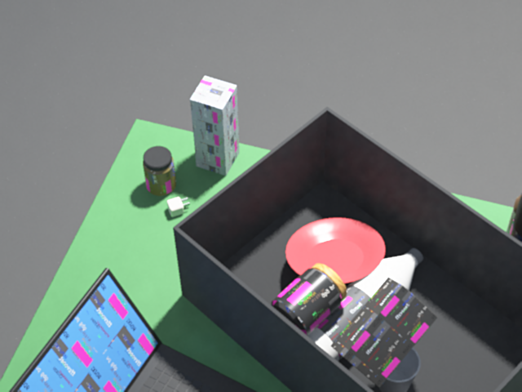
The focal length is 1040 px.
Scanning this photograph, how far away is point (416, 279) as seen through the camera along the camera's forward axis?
2.017m

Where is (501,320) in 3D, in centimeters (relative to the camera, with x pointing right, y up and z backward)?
(45.1, -23.4, -195.9)

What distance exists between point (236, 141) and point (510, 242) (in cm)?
63.4

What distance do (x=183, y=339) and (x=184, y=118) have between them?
4.128ft

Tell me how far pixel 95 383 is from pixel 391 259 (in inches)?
23.28

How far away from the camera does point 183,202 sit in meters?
2.142

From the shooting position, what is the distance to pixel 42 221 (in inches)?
113.00

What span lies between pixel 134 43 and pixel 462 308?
5.509ft

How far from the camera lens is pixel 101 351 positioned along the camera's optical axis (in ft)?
5.945

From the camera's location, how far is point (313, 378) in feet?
5.791

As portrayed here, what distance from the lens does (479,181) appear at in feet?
9.642

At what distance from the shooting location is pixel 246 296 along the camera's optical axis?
176.9 cm

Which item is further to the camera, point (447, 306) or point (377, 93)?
point (377, 93)

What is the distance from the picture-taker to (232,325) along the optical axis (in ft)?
6.242

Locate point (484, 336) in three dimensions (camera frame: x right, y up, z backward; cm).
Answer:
(41.5, -26.0, -193.9)

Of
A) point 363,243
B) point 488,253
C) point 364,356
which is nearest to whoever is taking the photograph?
point 364,356
